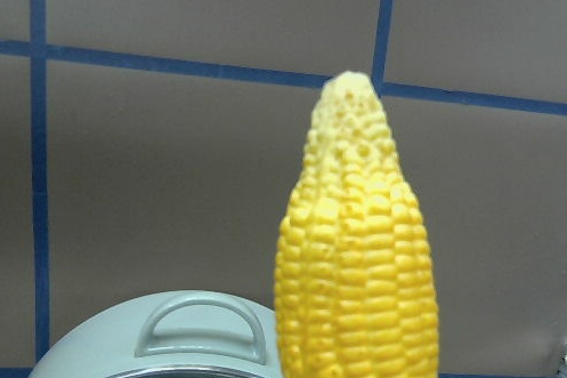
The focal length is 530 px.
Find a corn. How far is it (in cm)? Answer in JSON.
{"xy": [354, 283], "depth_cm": 12.7}
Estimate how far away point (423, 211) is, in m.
0.437
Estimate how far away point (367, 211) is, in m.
0.128
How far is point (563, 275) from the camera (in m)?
0.478
